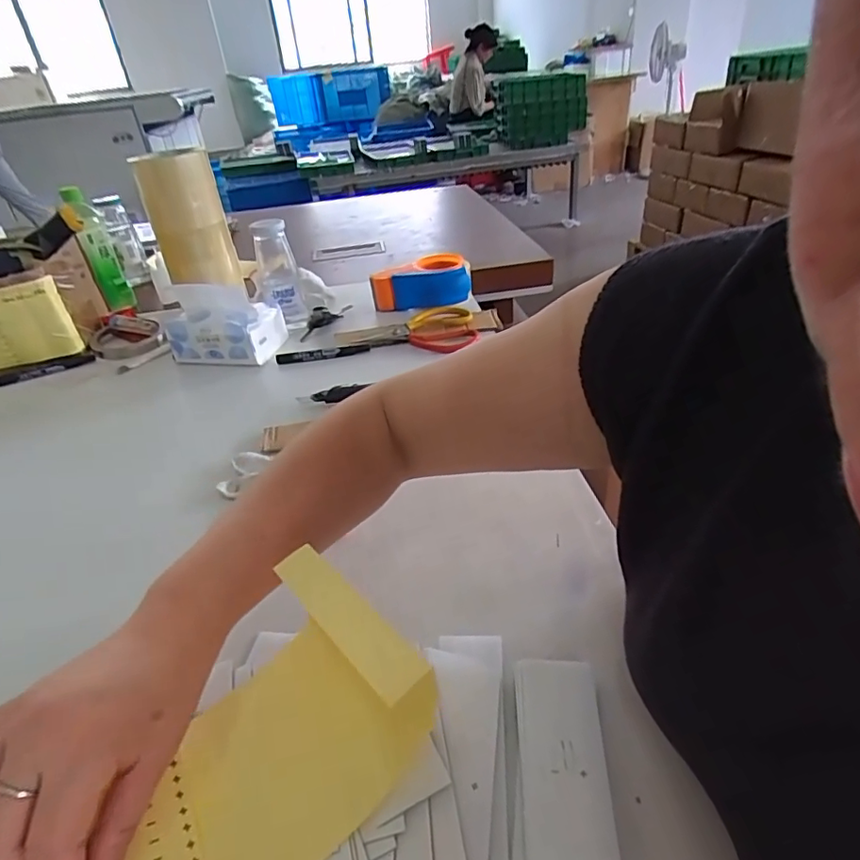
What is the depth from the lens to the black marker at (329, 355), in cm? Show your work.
Edge pixels: (275, 360), (370, 348)
Actual size across the line of sight ≈ 13.6 cm
Size in pixels = √((370 − 275)² + (360 − 348)²) = 96 px
Focal length ≈ 550 px
Depth = focal length × actual size ÷ size in pixels = 550 × 13.6 ÷ 96 = 77.9 cm
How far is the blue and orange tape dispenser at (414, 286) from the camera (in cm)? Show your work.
Edge pixels: (371, 289), (470, 276)
Actual size across the line of sight ≈ 16.5 cm
Size in pixels = √((470 − 371)² + (289 − 276)²) = 100 px
Depth = focal length × actual size ÷ size in pixels = 550 × 16.5 ÷ 100 = 90.8 cm
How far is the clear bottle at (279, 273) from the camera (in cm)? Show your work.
Edge pixels: (263, 219), (292, 328)
Actual size across the line of sight ≈ 17.4 cm
Size in pixels = √((292 − 263)² + (328 − 219)²) = 113 px
Depth = focal length × actual size ÷ size in pixels = 550 × 17.4 ÷ 113 = 84.7 cm
